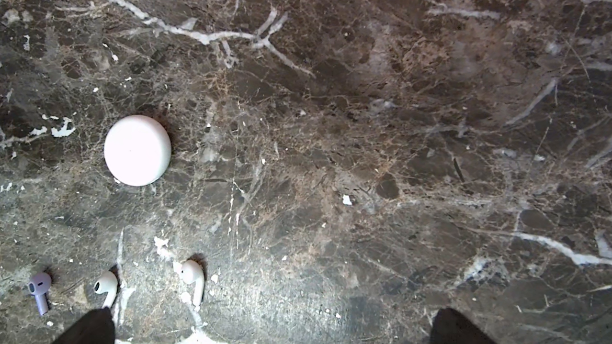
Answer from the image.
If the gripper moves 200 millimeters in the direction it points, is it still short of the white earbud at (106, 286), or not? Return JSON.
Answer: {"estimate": false}
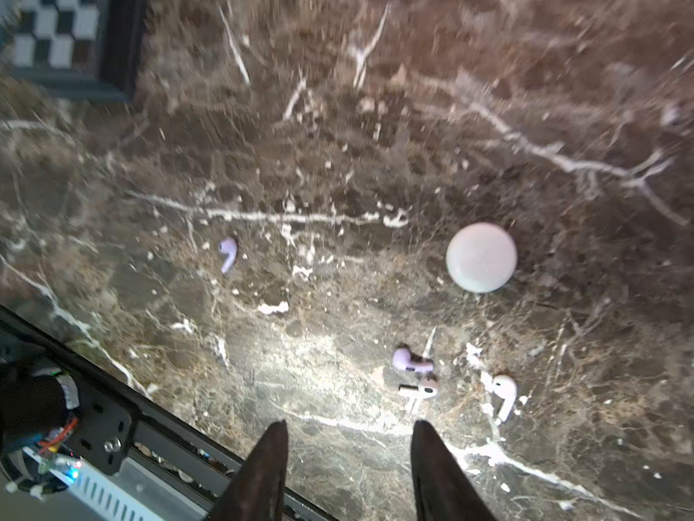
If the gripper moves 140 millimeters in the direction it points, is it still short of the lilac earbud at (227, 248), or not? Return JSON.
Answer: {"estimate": true}
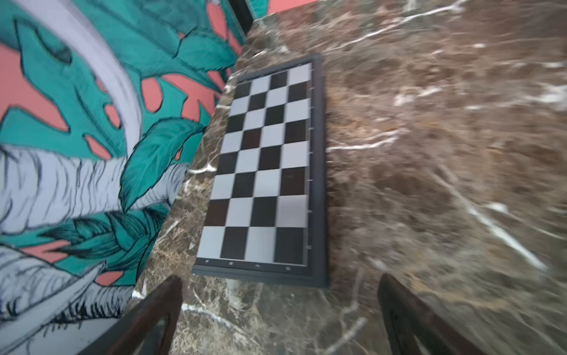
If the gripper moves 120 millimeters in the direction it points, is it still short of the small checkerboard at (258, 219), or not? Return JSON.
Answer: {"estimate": false}
